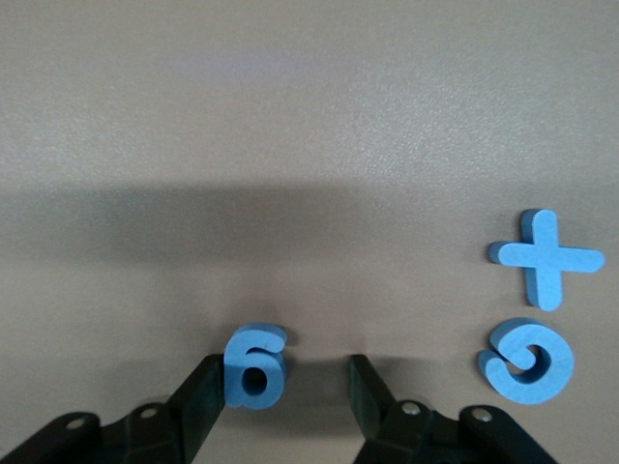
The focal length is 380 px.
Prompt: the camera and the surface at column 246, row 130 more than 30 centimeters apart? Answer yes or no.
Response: no

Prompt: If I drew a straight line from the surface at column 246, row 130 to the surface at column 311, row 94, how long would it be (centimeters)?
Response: 2.7 centimeters

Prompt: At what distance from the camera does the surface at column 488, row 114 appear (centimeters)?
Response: 13.3 centimeters

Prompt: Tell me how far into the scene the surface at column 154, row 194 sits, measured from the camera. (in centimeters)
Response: 14.0 centimeters

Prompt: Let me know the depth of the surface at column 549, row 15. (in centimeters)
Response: 12.8 centimeters

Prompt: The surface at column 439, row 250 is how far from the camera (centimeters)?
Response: 14.1 centimeters

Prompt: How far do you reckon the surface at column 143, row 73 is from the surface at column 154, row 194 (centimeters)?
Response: 4.4 centimeters

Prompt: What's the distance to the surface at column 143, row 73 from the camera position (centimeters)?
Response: 13.5 centimeters

